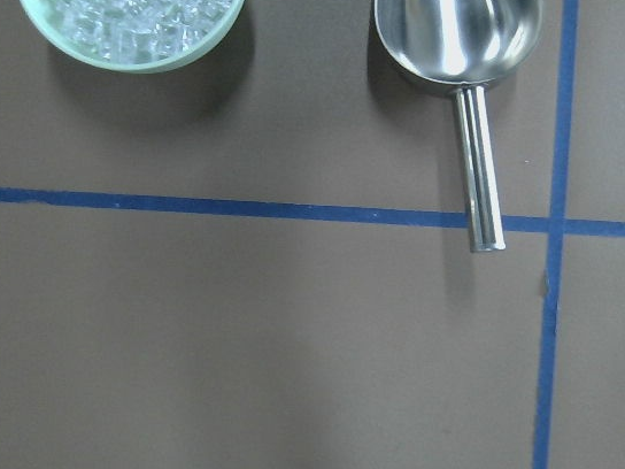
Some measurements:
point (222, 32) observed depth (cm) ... 30.7
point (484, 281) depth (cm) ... 34.4
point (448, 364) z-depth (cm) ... 34.5
